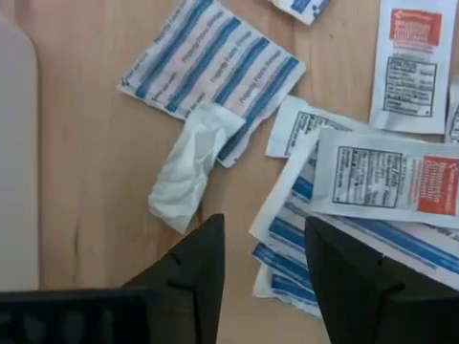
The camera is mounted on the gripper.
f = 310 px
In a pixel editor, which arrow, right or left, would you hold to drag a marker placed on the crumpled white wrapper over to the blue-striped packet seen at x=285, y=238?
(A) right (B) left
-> (A)
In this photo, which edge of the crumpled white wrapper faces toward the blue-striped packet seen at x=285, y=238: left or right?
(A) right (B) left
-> (A)
